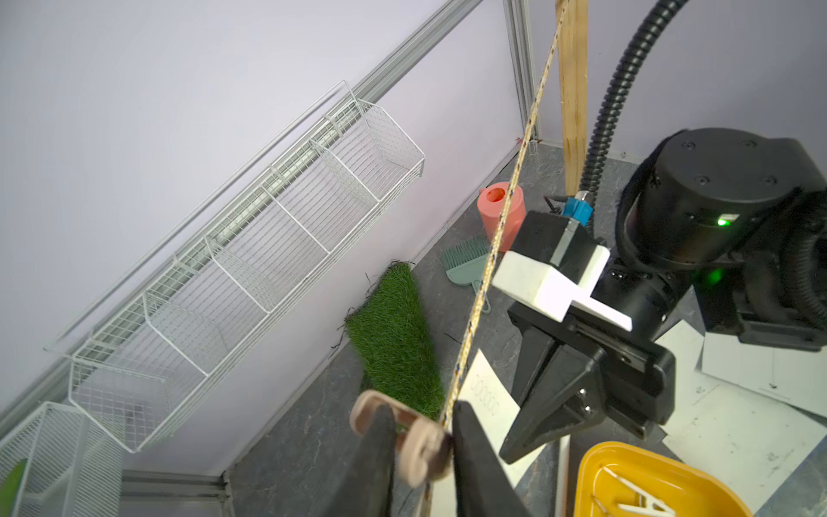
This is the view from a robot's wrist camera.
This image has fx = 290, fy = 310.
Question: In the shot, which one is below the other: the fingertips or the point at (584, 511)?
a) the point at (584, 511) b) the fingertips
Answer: a) the point at (584, 511)

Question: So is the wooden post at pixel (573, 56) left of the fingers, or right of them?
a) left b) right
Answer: b) right

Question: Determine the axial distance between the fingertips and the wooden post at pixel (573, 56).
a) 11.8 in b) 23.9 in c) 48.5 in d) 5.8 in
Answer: a) 11.8 in

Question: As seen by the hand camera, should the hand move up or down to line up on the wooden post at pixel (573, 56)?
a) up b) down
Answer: a) up

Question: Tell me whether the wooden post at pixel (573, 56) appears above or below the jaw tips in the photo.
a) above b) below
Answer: a) above

